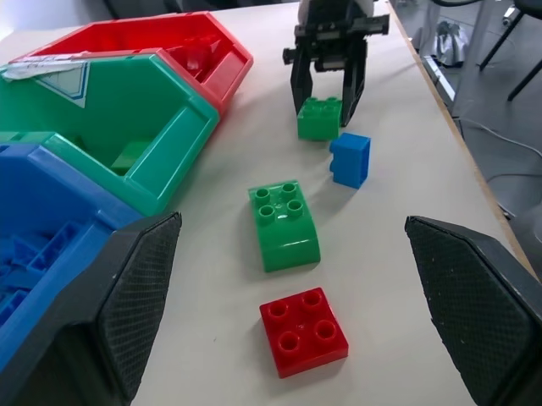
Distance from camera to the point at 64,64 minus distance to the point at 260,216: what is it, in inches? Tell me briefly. Roughly 2.9 inches farther from the camera.
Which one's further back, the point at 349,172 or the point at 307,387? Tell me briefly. It would be the point at 349,172.
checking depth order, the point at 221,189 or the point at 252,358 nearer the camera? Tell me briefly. The nearer one is the point at 252,358.
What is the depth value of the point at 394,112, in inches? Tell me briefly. Depth: 11.7 inches.
